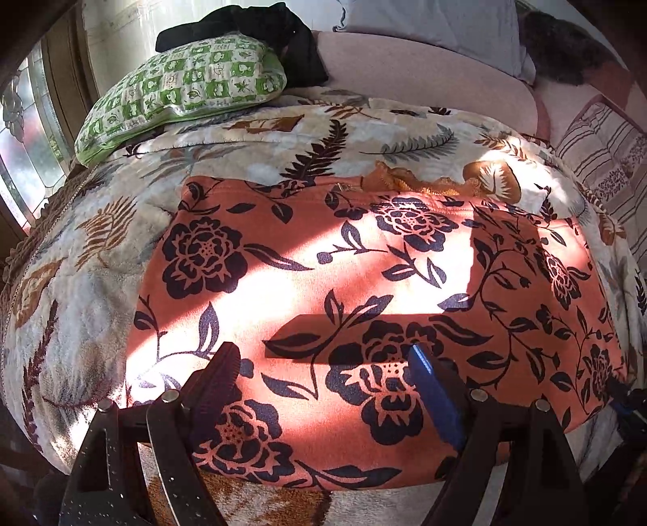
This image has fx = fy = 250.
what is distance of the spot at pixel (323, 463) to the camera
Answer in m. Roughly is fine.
roughly 0.10 m
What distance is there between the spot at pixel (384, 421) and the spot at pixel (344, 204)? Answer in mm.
roughly 174 mm
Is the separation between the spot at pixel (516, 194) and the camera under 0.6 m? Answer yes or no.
yes
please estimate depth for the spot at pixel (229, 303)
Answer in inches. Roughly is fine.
roughly 6 in
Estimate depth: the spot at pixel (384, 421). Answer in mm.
roughly 111 mm
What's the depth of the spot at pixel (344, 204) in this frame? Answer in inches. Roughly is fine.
roughly 8 in
